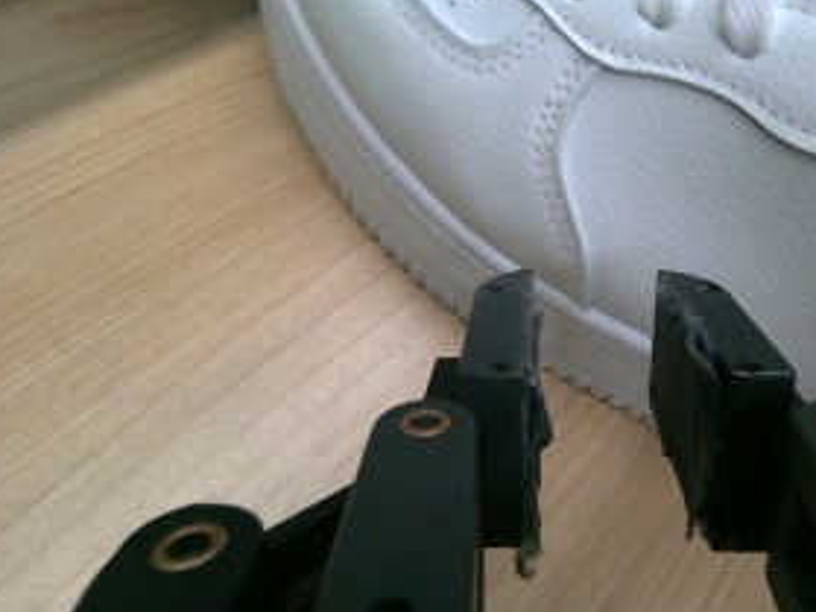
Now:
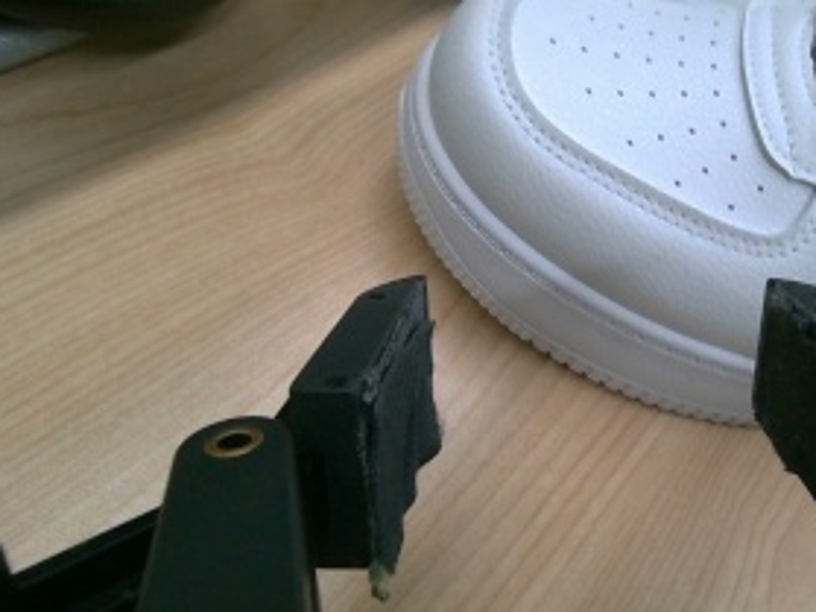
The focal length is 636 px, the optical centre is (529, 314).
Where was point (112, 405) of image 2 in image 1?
[179, 280]
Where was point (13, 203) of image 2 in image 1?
[80, 92]
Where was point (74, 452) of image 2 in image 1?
[147, 320]
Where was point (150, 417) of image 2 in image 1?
[214, 291]
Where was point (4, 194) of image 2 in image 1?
[71, 84]
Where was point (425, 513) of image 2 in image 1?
hidden
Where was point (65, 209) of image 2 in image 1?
[128, 99]
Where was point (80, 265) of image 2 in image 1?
[144, 151]
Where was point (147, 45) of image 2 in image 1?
out of view
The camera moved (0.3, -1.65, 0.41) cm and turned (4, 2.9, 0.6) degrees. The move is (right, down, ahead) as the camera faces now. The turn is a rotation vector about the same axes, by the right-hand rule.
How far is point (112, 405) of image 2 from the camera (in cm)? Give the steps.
Same point in image 1: (179, 280)
Lens distortion: small
Corrected for the turn = (179, 280) rotated by (-4, -2.9, -0.6) degrees = (136, 328)
Disparity in y = 328 - 405 = -77 px
Pixels from centre = 328 - 314 = 14 px
Depth = (focal length · move down - pixels from centre · move ahead) / disparity = (636 · (-1.65) - 14 · 0.41) / (-77) = (-1049.4 - 5.74) / (-77) = -1055.14 / (-77) = 13.7 cm
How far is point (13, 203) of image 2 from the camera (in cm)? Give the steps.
Same point in image 1: (80, 92)
Lens distortion: small
Corrected for the turn = (80, 92) rotated by (-4, -2.9, -0.6) degrees = (38, 138)
Disparity in y = 138 - 203 = -65 px
Pixels from centre = 138 - 314 = -176 px
Depth = (focal length · move down - pixels from centre · move ahead) / disparity = (636 · (-1.65) - (-176) · 0.41) / (-65) = (-1049.4 - (-72.16)) / (-65) = -977.24 / (-65) = 15.0 cm
